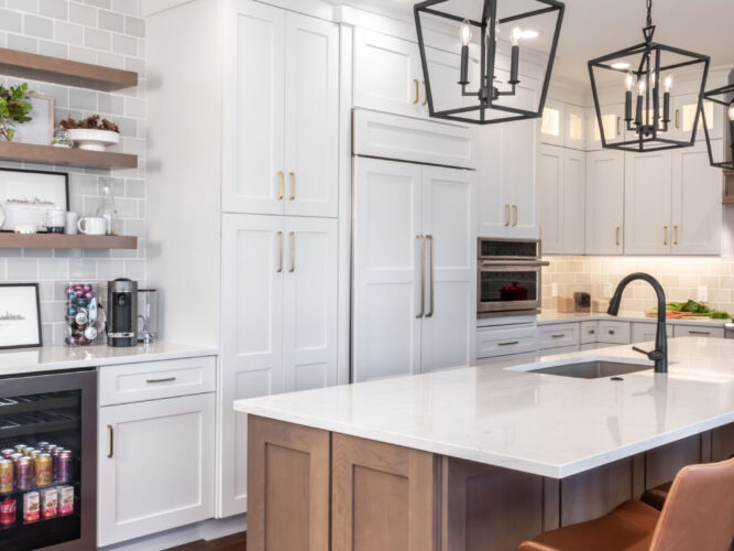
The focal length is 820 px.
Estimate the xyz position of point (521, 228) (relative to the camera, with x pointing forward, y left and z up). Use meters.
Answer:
(5.59, -1.05, 0.32)

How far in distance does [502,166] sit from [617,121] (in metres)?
1.71

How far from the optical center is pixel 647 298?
271 inches

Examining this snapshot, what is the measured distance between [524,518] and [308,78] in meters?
2.59

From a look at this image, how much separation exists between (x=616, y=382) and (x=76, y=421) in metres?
2.14

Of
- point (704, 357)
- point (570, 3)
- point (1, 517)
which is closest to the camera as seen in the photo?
point (1, 517)

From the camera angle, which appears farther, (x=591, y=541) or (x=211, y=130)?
(x=211, y=130)

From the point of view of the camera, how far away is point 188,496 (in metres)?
3.76

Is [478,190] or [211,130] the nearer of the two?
[211,130]

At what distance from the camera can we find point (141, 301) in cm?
405

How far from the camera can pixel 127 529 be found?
3.52 metres

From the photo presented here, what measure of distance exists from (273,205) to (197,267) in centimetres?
48

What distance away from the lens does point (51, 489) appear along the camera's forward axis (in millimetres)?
3292

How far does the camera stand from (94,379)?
3.35 m

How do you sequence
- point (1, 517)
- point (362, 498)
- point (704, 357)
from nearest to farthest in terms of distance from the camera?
point (362, 498), point (1, 517), point (704, 357)

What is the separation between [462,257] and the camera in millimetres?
5040

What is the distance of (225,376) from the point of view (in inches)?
150

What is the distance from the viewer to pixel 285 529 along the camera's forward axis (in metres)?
2.39

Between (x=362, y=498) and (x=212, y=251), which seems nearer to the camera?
(x=362, y=498)

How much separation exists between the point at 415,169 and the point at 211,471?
2.04 metres

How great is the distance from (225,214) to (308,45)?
1026 millimetres

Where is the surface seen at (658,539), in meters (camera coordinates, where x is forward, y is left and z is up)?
(1.89, -0.67, -0.60)

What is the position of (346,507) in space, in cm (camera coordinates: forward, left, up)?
(219, 6, -62)
